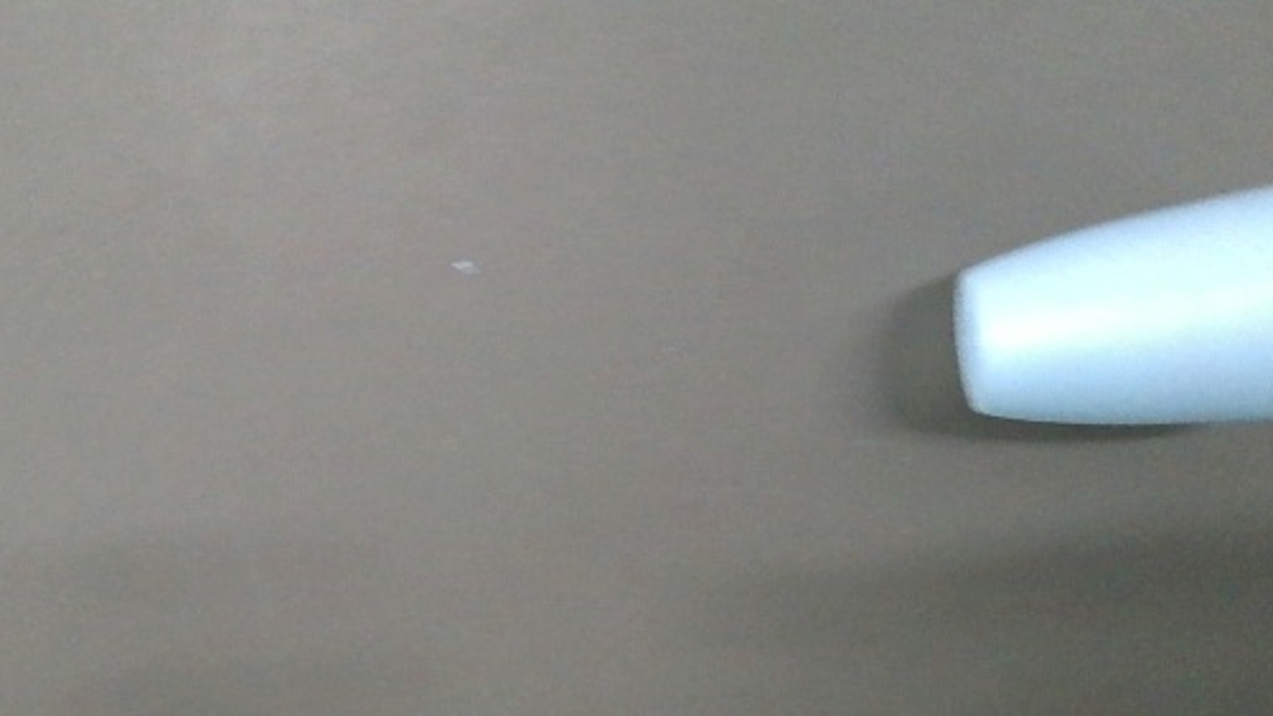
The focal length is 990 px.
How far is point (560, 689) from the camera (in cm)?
46.2
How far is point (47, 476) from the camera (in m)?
0.491
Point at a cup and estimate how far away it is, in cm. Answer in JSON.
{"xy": [1147, 308], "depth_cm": 31.3}
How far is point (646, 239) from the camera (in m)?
0.396
